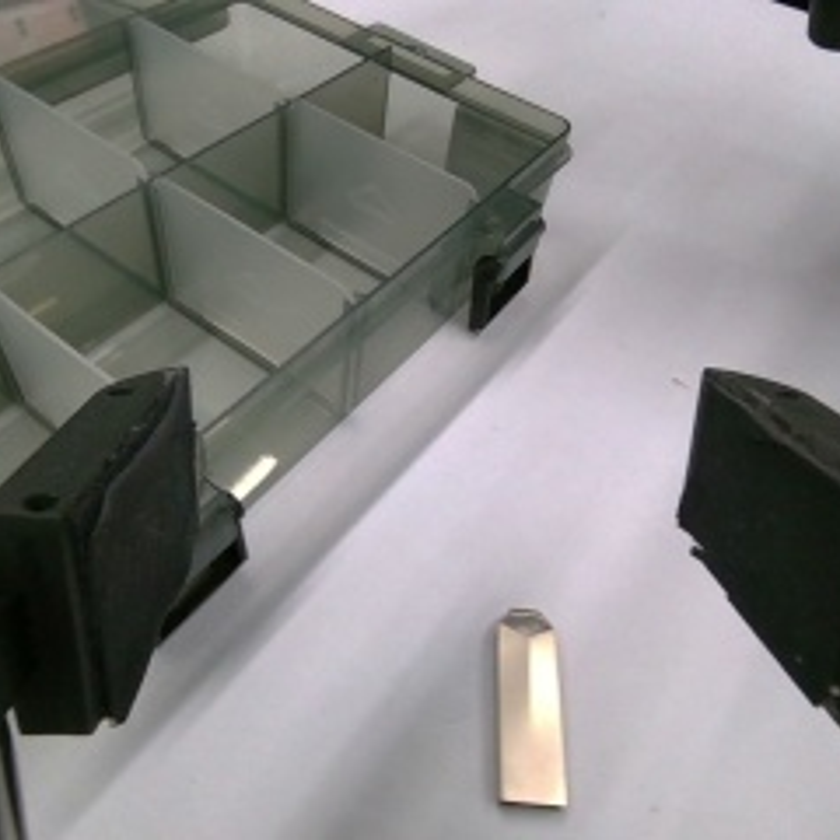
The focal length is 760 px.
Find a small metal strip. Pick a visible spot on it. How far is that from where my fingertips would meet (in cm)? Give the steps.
Where the fingertips would meet: at (463, 433), depth ≈ 11.2 cm
Small metal strip: at (533, 722), depth ≈ 15.0 cm
Ahead = object depth - fingertip depth = 15.0 - 11.2 = 3.8 cm
Right of the fingertips ≈ 1.8 cm
Down from the fingertips ≈ 5.8 cm
Straight-line distance = √(ahead² + right² + down²) = √(3.8² + 1.8² + 5.8²) = 7.2 cm
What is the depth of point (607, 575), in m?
0.17
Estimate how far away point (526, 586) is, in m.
0.17
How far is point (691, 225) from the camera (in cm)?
26.2
